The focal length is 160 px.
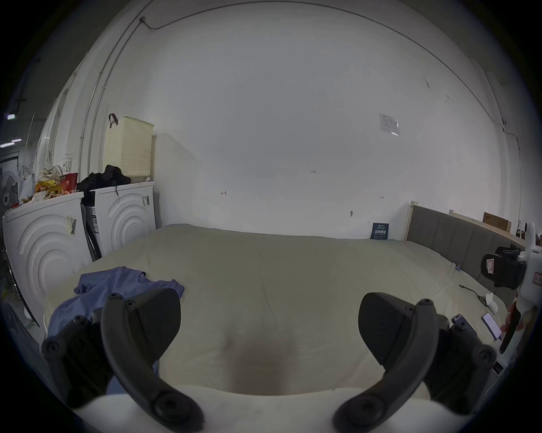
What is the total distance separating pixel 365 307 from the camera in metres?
0.073

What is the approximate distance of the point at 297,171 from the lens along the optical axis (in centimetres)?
108.7

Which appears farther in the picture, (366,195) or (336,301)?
(366,195)

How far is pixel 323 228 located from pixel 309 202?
0.226m

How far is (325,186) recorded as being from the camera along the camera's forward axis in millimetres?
1098

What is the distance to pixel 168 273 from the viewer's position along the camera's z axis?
1.715 ft

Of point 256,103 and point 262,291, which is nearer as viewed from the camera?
point 262,291

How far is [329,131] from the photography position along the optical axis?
1008mm

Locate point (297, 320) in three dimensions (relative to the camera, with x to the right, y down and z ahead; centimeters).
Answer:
(7.3, 28.9, 38.3)

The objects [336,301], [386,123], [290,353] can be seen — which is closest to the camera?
[290,353]

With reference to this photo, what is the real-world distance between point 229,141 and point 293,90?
627 millimetres

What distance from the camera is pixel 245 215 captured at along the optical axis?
3.857 ft

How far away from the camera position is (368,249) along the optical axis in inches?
34.83

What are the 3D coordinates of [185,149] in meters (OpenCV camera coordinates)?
(-0.681, -0.544, 1.088)

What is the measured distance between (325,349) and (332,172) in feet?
3.481

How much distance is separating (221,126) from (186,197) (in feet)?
2.040

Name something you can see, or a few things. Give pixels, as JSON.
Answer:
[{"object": "basket", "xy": [128, 147]}]

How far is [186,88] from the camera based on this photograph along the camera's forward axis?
962 mm
